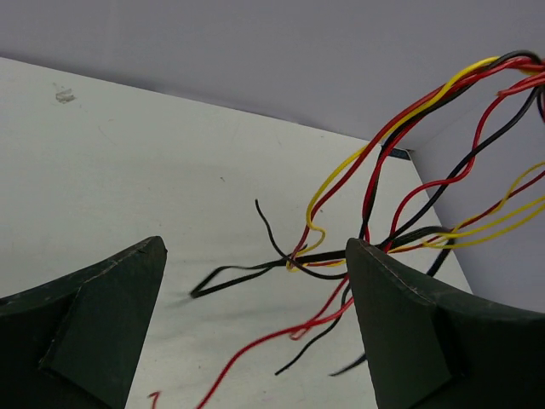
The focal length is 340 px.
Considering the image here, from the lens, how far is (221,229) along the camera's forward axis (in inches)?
20.58

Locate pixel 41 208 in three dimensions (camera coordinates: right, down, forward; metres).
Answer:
(-0.279, 0.001, 0.411)

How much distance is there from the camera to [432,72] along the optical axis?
69.1 centimetres

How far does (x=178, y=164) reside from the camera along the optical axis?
53.9 cm

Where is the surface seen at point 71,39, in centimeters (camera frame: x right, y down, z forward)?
(-28.6, -24.7, 48.5)

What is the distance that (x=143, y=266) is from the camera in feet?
0.418

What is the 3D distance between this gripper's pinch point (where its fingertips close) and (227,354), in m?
0.340

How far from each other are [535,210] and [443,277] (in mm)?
238

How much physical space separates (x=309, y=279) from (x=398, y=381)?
475mm

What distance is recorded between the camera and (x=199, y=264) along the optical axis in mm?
477

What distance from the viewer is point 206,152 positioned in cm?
58.1

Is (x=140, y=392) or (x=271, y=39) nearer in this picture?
(x=140, y=392)

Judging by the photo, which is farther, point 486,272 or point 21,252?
point 486,272

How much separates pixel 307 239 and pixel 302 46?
1.108ft

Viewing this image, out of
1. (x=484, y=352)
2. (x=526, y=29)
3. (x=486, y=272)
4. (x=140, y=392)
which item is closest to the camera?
(x=484, y=352)

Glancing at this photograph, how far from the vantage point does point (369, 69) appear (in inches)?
25.71

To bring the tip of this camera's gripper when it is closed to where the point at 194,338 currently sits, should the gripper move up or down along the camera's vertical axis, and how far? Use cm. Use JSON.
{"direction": "down", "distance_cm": 15.1}

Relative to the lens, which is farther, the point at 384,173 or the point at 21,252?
the point at 384,173

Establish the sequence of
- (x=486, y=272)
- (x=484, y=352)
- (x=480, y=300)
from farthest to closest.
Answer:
(x=486, y=272) > (x=480, y=300) > (x=484, y=352)

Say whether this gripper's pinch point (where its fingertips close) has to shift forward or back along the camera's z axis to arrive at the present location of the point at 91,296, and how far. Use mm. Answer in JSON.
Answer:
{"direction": "back", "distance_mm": 58}

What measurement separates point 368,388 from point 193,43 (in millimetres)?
609

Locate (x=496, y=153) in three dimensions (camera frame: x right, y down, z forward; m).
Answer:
(0.544, -0.127, 0.780)

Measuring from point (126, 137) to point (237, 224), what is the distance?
219 millimetres

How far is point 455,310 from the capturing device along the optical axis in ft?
0.220

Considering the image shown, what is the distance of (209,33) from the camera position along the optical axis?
0.521 meters

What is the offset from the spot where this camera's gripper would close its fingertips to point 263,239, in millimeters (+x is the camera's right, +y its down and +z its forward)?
(1, 36, 403)

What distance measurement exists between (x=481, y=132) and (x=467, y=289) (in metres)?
0.379
